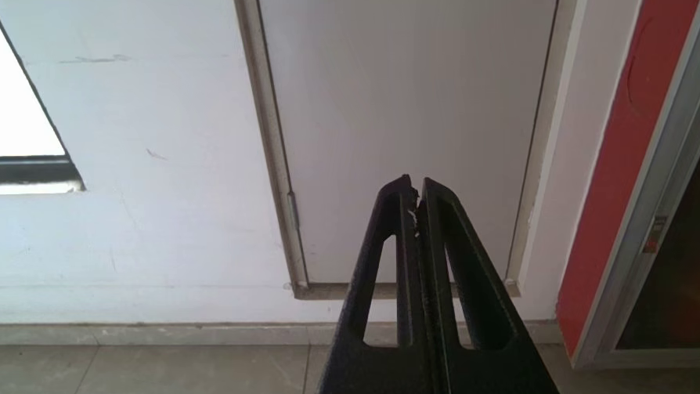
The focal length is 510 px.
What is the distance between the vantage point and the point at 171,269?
1.248 metres

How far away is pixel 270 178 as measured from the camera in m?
1.065

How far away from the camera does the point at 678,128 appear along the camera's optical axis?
0.727 m

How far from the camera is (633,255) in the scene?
0.879m

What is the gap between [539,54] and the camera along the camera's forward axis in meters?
0.899

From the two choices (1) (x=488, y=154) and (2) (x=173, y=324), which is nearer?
(1) (x=488, y=154)

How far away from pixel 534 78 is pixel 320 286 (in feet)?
2.319

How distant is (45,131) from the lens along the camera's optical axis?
111.7 cm

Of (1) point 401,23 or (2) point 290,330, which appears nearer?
(1) point 401,23

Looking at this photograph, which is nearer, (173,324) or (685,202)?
(685,202)

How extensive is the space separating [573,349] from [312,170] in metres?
0.692

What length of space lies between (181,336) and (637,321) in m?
1.110

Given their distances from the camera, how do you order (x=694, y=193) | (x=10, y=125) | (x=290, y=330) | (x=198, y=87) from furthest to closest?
(x=290, y=330) → (x=10, y=125) → (x=198, y=87) → (x=694, y=193)

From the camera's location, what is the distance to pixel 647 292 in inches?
37.08

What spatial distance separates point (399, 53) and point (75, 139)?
0.662 meters

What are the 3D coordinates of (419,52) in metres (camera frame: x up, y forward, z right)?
(0.257, 0.912, 0.125)

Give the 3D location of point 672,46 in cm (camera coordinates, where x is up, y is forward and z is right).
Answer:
(21.4, 71.0, 46.0)

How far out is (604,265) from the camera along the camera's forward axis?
3.057 ft

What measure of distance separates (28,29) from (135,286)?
0.644 m

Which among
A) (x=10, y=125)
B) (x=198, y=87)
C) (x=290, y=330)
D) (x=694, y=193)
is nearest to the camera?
(x=694, y=193)

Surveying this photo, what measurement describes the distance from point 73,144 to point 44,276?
449 mm

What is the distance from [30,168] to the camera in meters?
1.157

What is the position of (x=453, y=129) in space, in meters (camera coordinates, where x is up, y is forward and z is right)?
(0.132, 1.000, 0.206)
